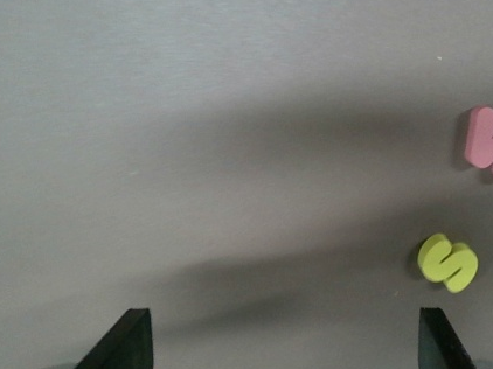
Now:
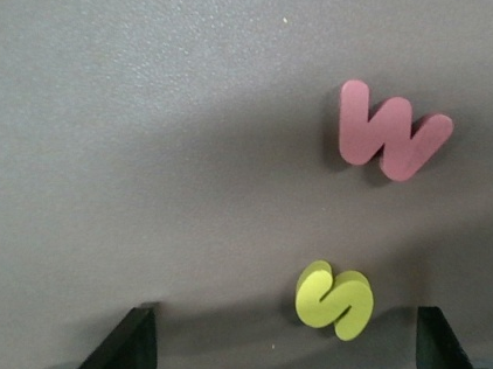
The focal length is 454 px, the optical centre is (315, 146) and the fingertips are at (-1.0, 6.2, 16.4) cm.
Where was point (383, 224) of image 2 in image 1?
[489, 212]
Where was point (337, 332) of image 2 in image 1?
[448, 285]
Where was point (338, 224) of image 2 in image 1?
[456, 208]
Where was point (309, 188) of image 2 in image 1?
[439, 180]
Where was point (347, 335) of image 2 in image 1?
[455, 289]
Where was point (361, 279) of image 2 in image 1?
[470, 250]
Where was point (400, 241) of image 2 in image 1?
out of view
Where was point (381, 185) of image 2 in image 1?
[491, 182]
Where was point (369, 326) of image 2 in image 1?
[471, 284]
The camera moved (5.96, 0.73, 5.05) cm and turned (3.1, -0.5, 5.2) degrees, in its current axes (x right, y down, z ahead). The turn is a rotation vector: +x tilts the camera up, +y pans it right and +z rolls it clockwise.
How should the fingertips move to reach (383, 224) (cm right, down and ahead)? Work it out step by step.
Same point in image 1: (489, 212)
Lens distortion: small
Corrected for the turn = (489, 212) rotated by (-3.1, 0.5, -5.2) degrees = (502, 221)
Shift in x = 502 - 383 = 119 px
Pixels from centre = 502 - 315 = 187 px
Depth = (focal length * move right - pixels from centre * move ahead) / shift = (454 * 5.96 - 187 * 5.05) / 119 = (2705.84 - 944.35) / 119 = 1761.49 / 119 = 14.8 cm
Right of the camera = (x - centre x) * depth / focal length = (383 - 315) * 14.8 / 454 = 2.2 cm
Down from the camera = (y - centre y) * depth / focal length = (224 - 146) * 14.8 / 454 = 2.5 cm
From the fingertips = (right, down, depth) - fingertips = (2.2, 2.5, 14.8) - (-1.0, 6.2, 16.4) = (3.2, -3.7, -1.6) cm
Between the fingers? no
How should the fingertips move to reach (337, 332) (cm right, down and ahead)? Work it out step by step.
Same point in image 1: (448, 285)
Lens distortion: small
Corrected for the turn = (448, 285) rotated by (-3.1, 0.5, -5.2) degrees = (468, 300)
Shift in x = 468 - 337 = 131 px
Pixels from centre = 468 - 315 = 153 px
Depth = (focal length * move right - pixels from centre * move ahead) / shift = (454 * 5.96 - 153 * 5.05) / 131 = (2705.84 - 772.65) / 131 = 1933.19 / 131 = 14.8 cm
Right of the camera = (x - centre x) * depth / focal length = (337 - 315) * 14.8 / 454 = 0.7 cm
Down from the camera = (y - centre y) * depth / focal length = (332 - 146) * 14.8 / 454 = 6.1 cm
From the fingertips = (right, down, depth) - fingertips = (0.7, 6.1, 14.8) - (-1.0, 6.2, 16.4) = (1.7, -0.1, -1.6) cm
Between the fingers? yes
